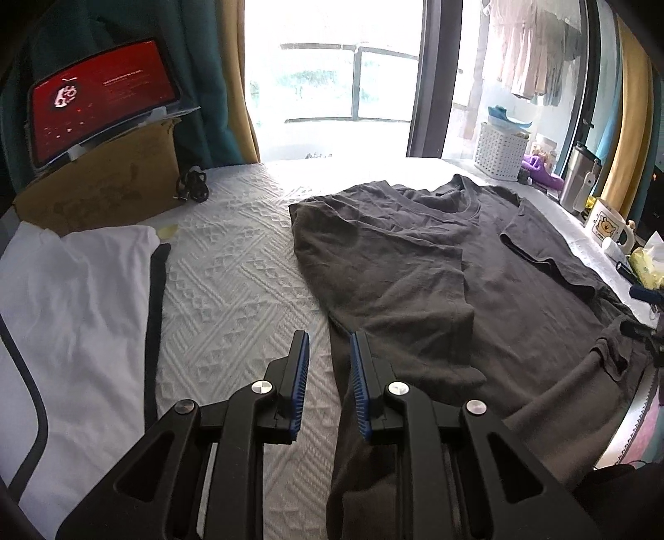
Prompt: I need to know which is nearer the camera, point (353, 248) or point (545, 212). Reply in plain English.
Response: point (353, 248)

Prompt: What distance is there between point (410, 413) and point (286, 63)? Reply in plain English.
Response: Looks like 2006 millimetres.

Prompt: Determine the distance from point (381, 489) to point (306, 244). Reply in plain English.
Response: Estimated: 208 millimetres.

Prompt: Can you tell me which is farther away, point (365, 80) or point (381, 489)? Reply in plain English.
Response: Point (365, 80) is the more distant one.

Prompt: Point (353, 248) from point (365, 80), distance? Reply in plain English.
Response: Around 1932 millimetres, point to point.

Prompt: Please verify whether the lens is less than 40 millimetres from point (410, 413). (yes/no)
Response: no

